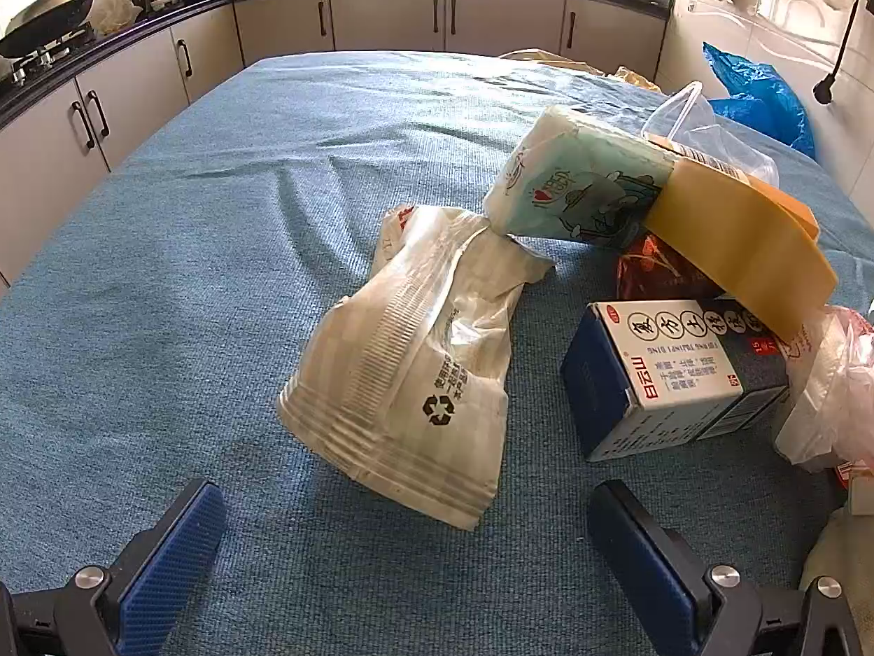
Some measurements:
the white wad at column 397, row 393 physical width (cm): 4.4
